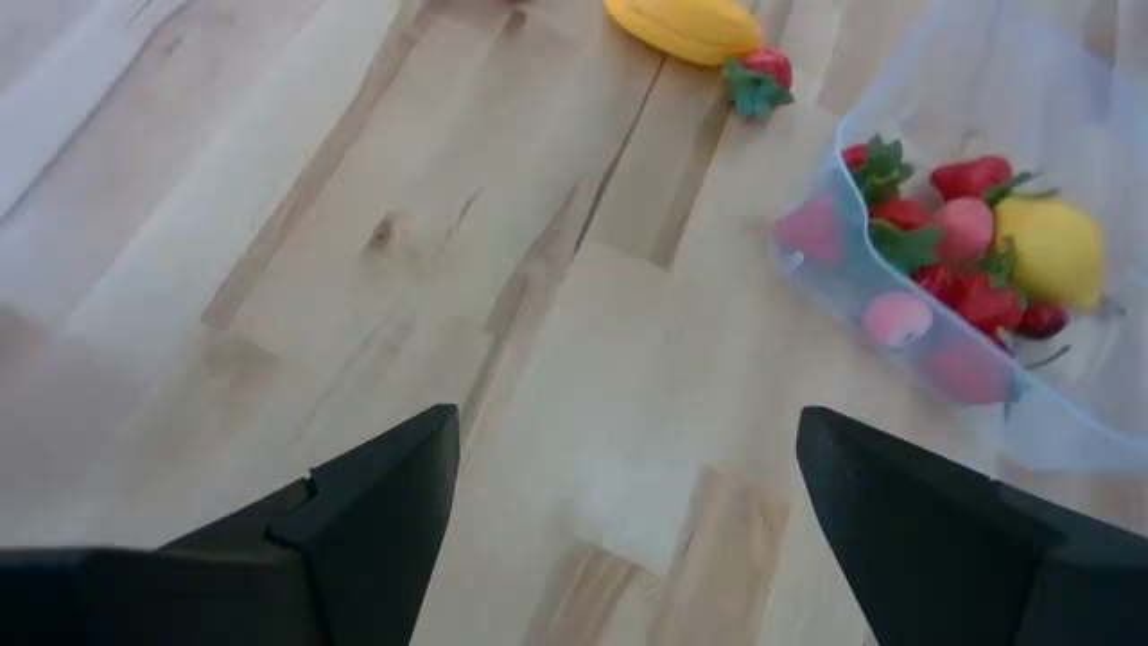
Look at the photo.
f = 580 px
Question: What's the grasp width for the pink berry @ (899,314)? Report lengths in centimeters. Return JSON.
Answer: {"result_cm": 3.0}

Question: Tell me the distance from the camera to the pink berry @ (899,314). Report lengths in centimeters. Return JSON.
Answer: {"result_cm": 25.1}

